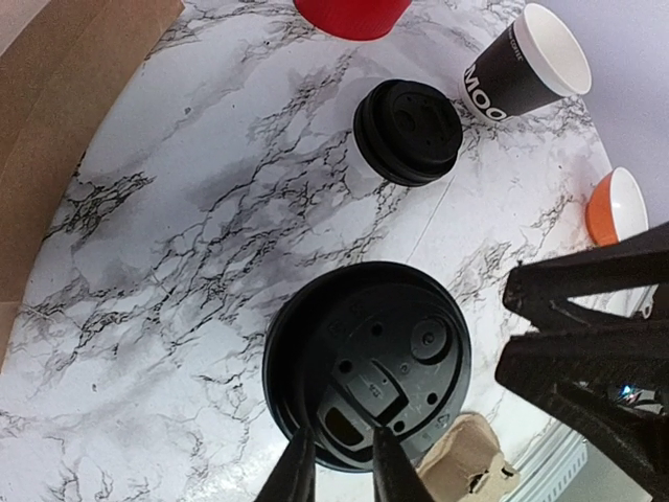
**Must the jaws be moved left so they line up with the cup at [535, 65]?
A) Yes B) No**
B

**Must the jaws be moved left so they line up with the black lid at [408, 128]?
A) No B) Yes**
A

**What is the forward (approach-axis) distance from the jaw tips to the black lid at [408, 128]?
A) 3.4 centimeters B) 11.2 centimeters C) 6.2 centimeters D) 20.2 centimeters**
D

**Work out how far the cup at [535, 65] is from the camera's viewpoint.
A) 9.4 centimeters B) 21.5 centimeters C) 32.6 centimeters D) 14.2 centimeters**
B

